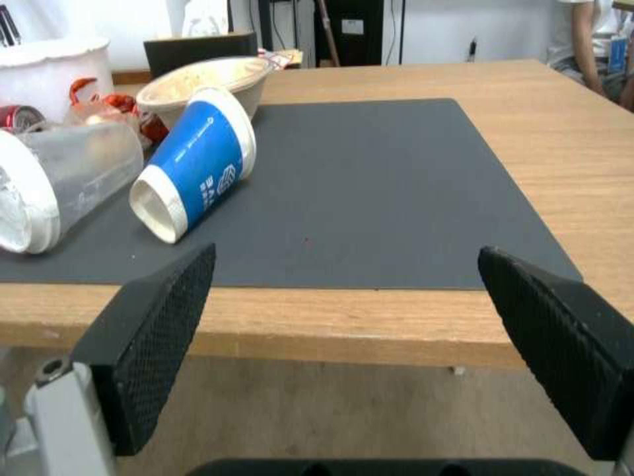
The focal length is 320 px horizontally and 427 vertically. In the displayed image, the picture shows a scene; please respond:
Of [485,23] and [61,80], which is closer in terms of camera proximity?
[61,80]

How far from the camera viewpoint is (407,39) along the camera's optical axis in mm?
2588

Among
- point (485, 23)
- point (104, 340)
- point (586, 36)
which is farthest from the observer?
point (485, 23)

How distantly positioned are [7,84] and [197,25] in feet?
1.124

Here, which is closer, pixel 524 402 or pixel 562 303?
pixel 562 303

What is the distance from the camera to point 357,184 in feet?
1.140

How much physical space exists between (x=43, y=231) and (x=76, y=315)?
0.081 meters

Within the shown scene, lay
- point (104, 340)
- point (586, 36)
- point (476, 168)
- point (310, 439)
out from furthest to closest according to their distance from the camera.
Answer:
point (586, 36) → point (310, 439) → point (476, 168) → point (104, 340)

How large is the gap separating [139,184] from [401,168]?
26.7 centimetres

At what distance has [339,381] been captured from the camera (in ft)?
3.442

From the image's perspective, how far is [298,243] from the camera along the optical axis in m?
0.283

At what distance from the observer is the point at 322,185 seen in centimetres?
35.2

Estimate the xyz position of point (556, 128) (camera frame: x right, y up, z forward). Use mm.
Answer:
(304, 109, 405)

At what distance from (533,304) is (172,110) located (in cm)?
41.1

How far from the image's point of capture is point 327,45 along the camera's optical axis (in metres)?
2.571

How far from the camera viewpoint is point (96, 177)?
12.66 inches

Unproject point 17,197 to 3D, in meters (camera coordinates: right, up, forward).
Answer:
(-0.251, 0.028, 0.265)

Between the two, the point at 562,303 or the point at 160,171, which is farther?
the point at 160,171

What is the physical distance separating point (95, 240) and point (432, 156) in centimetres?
37.0

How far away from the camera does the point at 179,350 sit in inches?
3.44

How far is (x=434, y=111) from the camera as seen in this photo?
48.4 centimetres

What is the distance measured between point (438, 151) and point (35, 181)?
1.324ft

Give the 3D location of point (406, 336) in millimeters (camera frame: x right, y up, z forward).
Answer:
(57, -46, 206)
